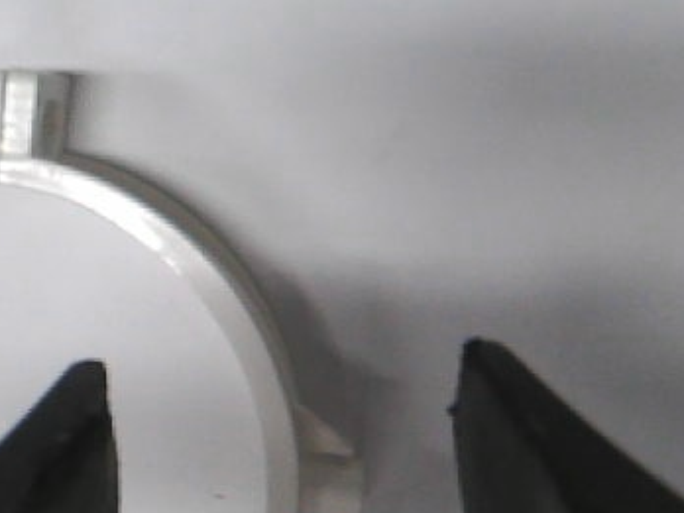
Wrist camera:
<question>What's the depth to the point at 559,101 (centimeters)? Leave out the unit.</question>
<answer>19</answer>
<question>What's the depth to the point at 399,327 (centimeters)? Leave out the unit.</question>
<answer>20</answer>
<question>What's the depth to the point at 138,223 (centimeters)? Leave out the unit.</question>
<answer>17</answer>
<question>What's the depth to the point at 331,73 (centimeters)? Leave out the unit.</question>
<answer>19</answer>
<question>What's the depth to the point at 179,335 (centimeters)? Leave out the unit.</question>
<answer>20</answer>
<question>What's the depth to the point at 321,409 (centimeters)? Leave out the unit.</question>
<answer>20</answer>
